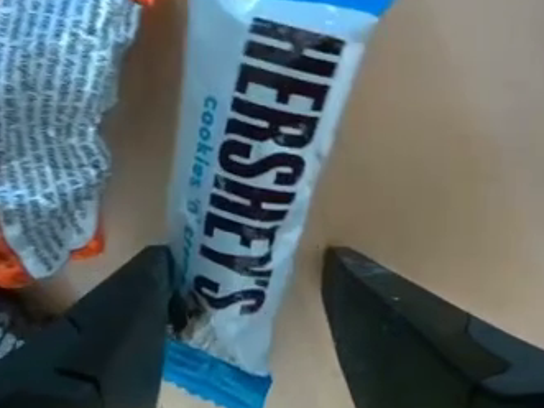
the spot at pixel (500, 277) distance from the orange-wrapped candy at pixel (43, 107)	8.8 centimeters
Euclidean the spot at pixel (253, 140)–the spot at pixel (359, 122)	2.8 centimeters
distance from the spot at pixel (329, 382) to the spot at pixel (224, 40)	7.5 centimeters
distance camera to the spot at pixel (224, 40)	7.5 centimeters
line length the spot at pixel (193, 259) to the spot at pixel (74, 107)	3.2 centimeters
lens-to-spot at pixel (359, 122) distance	10.0 centimeters
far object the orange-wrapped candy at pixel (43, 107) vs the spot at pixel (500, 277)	the spot at pixel (500, 277)
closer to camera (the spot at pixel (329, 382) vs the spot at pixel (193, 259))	the spot at pixel (193, 259)
